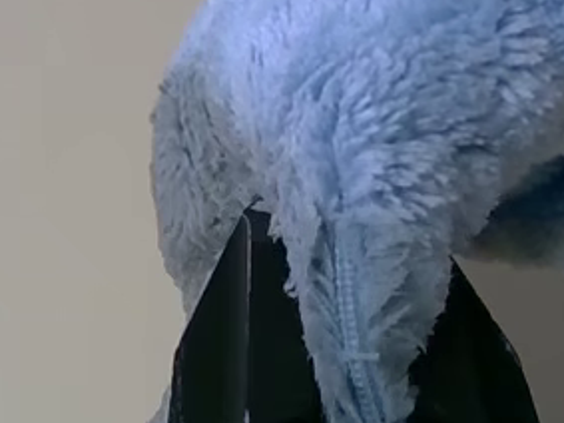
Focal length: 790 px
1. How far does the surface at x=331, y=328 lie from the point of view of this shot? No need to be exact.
~9 centimetres.
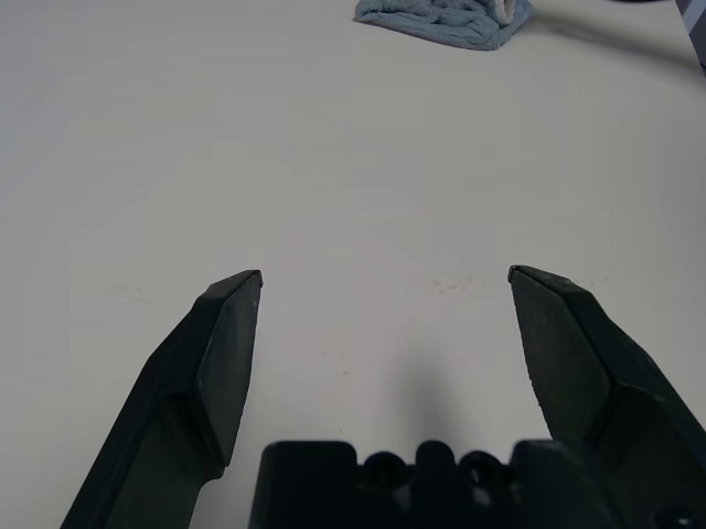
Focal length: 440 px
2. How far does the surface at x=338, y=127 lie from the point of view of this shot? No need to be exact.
~31 centimetres.
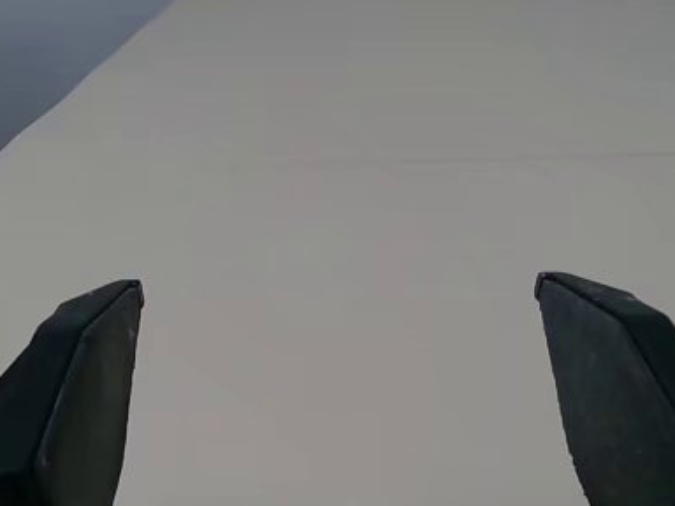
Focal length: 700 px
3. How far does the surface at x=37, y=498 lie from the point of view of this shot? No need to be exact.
~7 centimetres.
